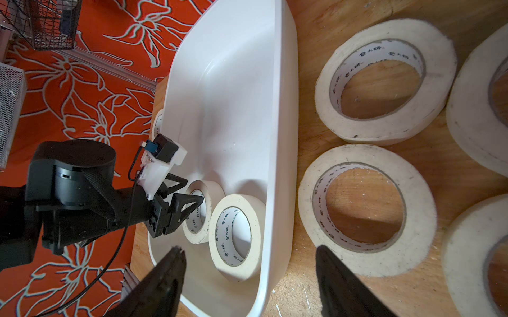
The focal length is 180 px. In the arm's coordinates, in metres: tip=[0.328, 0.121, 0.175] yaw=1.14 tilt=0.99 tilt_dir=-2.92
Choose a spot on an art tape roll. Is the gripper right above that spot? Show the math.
Art tape roll: pixel (408, 41)
Where the gripper would land: (338, 231)
Error right in the picture ≈ 0.089 m
Error up in the picture ≈ 0.166 m
Picture right, in the arm's axes = (cos(yaw), sin(yaw)) = (cos(1.14), sin(1.14)) = (0.418, 0.909)
Picture up, in the arm's axes = (-sin(yaw), cos(yaw)) = (-0.909, 0.418)
Move = error right × picture right + error up × picture up = 0.089 × (0.418, 0.909) + 0.166 × (-0.909, 0.418) = (-0.114, 0.150) m
New position = tip + move = (0.328, 0.121) + (-0.114, 0.150) = (0.214, 0.271) m
Length of the move = √((-0.114)² + 0.150²) = 0.188 m
Lined up (within 0.02 m)? 0.188 ≥ 0.02, so no
